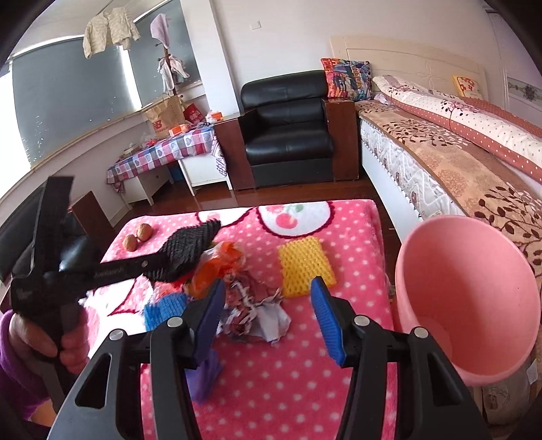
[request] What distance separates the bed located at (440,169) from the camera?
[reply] It's 37.0 centimetres away.
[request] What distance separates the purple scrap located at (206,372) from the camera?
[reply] It's 14.9 centimetres away.
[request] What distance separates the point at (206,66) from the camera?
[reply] It's 141.8 centimetres away.
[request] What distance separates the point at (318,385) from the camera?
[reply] It's 14.0 centimetres away.
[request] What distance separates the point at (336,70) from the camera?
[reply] It's 118.7 centimetres away.
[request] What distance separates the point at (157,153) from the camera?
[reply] It's 141.5 centimetres away.
